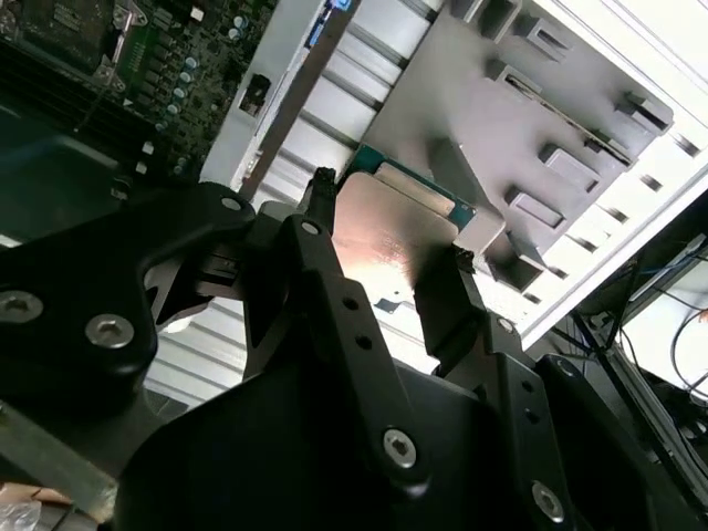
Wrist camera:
How far does the camera sit from the spot at pixel x=92, y=159?
Approximately 375 mm.

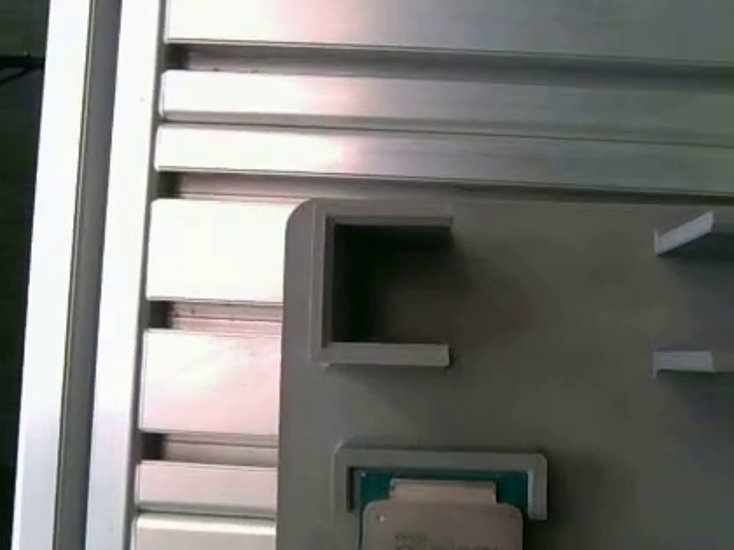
How far does the camera sit from the spot at pixel x=526, y=273?
Approximately 200 mm.

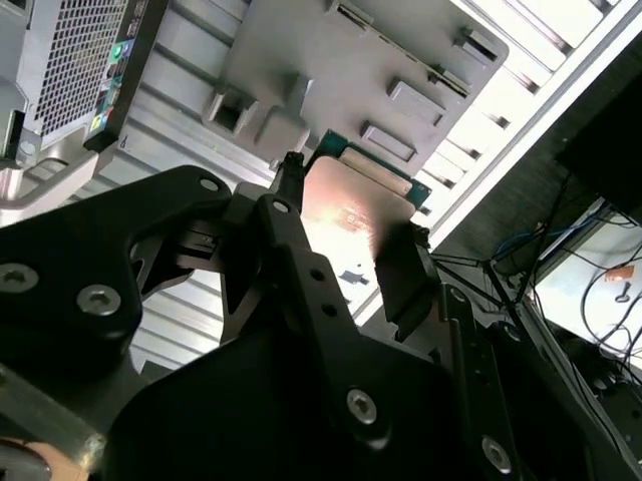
How far does the camera sit from the spot at pixel x=344, y=305?
Approximately 82 mm.

